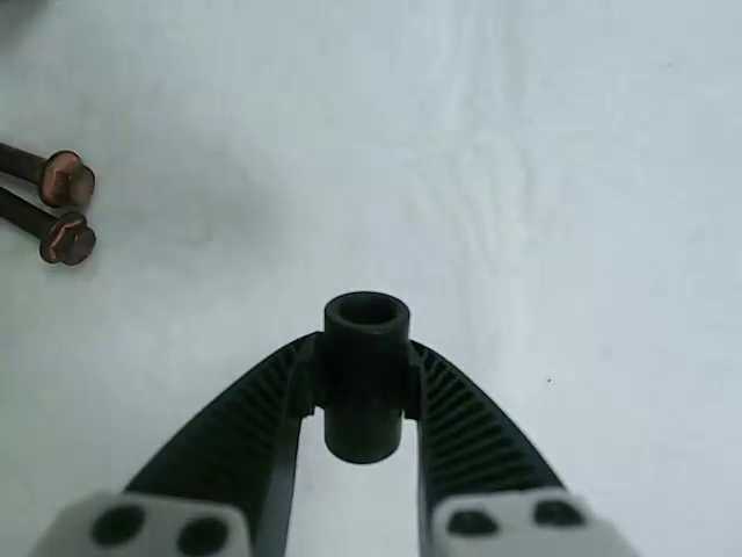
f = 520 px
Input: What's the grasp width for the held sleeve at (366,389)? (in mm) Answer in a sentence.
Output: The estimated width of the held sleeve at (366,389) is 20 millimetres.
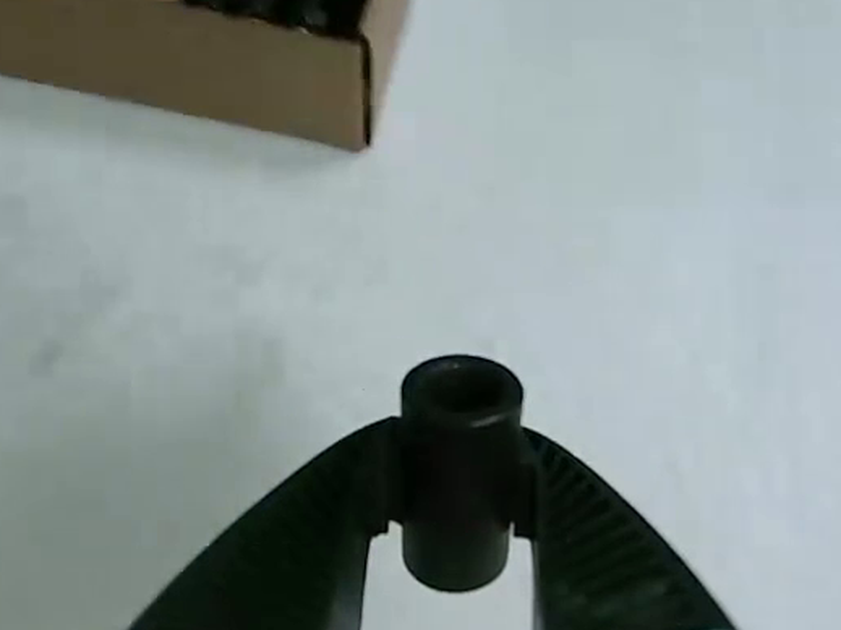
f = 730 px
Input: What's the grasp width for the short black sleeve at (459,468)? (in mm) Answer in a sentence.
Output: The estimated width of the short black sleeve at (459,468) is 23 millimetres.
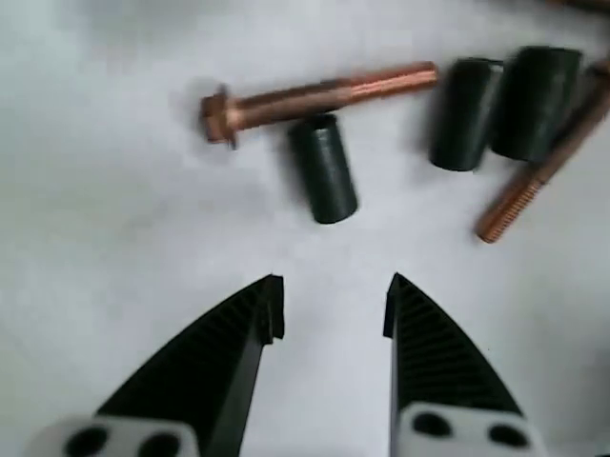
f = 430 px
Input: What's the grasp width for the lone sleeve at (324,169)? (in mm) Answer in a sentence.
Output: The estimated width of the lone sleeve at (324,169) is 17 millimetres.
